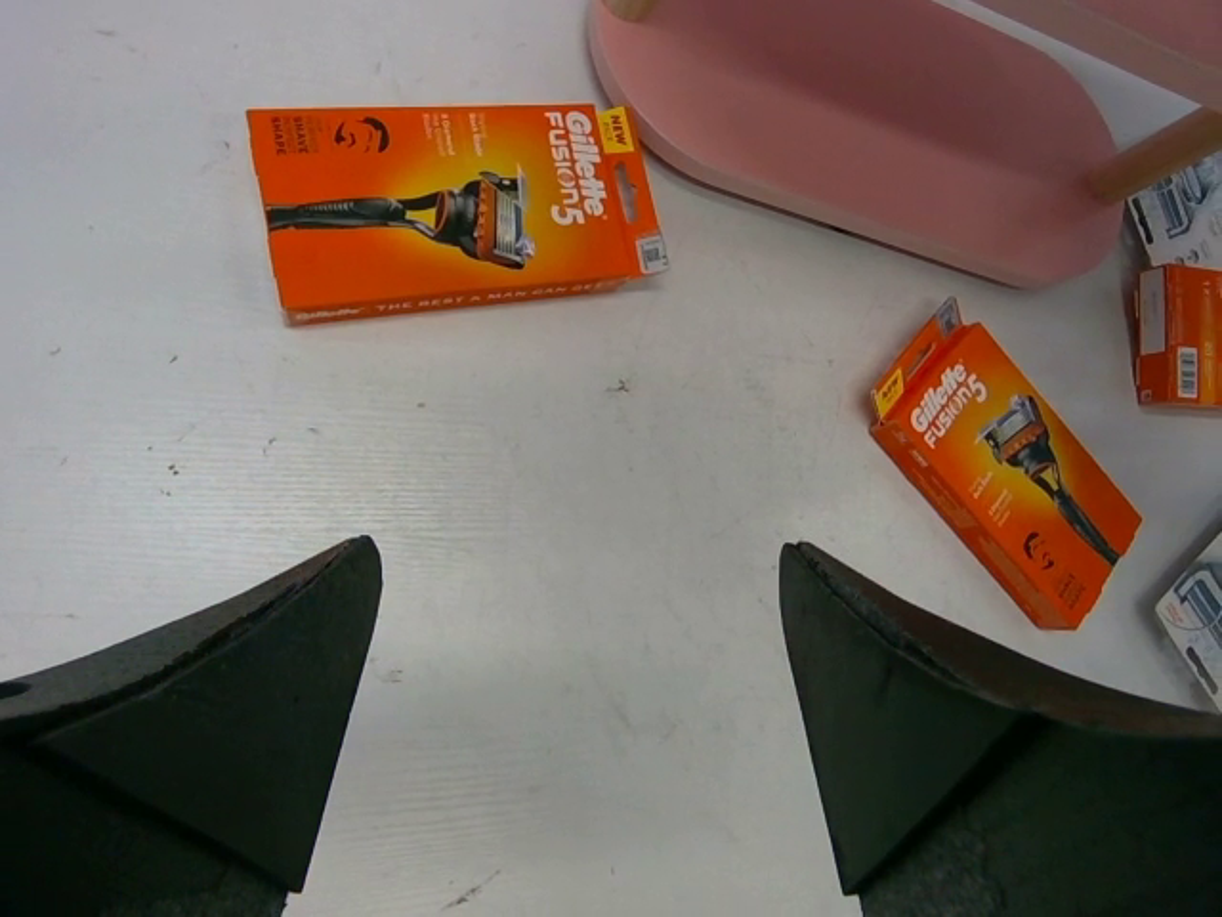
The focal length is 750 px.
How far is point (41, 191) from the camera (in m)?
0.331
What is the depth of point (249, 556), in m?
0.334
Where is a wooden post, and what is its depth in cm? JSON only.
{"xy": [1186, 142], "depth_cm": 45.7}
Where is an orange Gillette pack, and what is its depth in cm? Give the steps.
Position in the image: (965, 425)
Opposite edges: (903, 352), (1101, 588)
Span in the image = √((1101 − 903)² + (588 − 352)²) = 308 px
Physical span ≈ 19.3 cm
Depth = focal length × physical span / span in the image = 750 × 19.3 / 308 = 47.0 cm
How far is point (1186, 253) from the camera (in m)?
0.555
